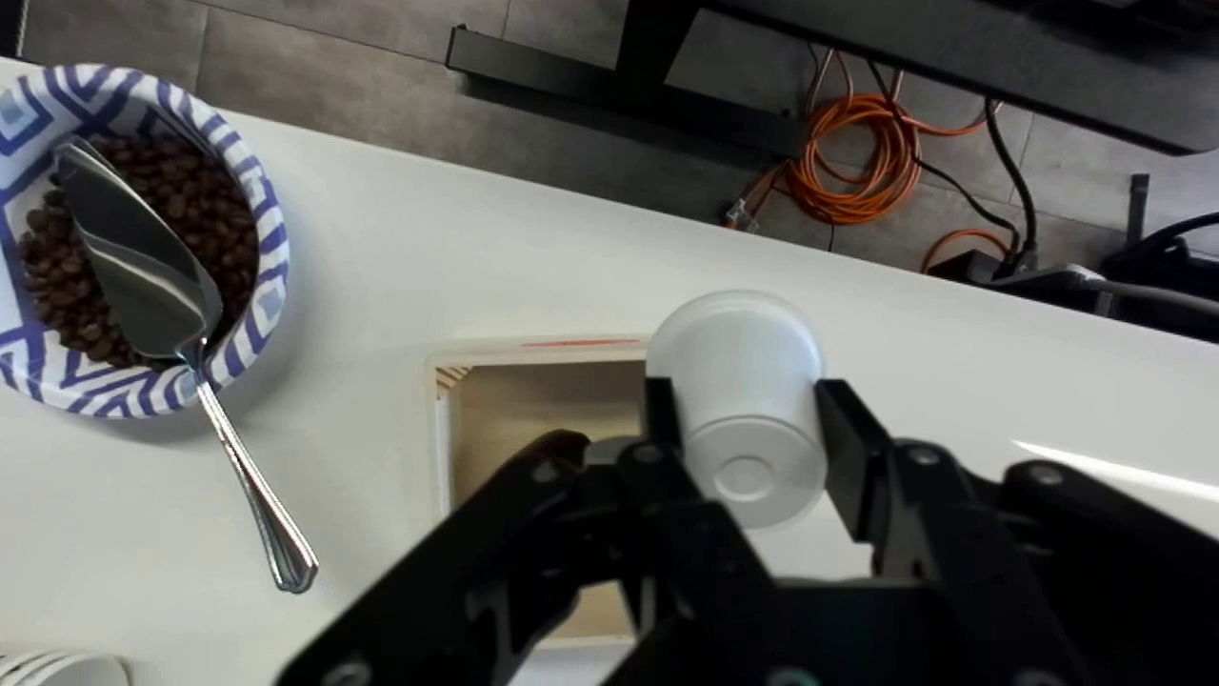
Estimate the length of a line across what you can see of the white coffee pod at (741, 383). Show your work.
Actual size ≈ 5.8 cm
Opposite edges: (703, 295), (800, 516)
Size in pixels = √((800 - 703)² + (516 - 295)²) = 241 px
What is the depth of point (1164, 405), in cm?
37.3
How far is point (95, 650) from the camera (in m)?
0.359
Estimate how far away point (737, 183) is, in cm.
113.9
